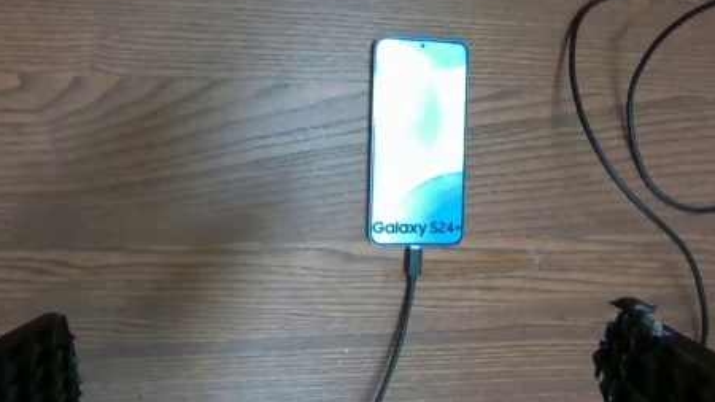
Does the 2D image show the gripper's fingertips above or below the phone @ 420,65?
In the 2D image, the gripper's fingertips are below the phone @ 420,65.

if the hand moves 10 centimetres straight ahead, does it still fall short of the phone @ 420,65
Yes

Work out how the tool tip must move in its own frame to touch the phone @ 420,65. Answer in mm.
You'd move 73 millimetres right, 37 millimetres down and 315 millimetres forward.

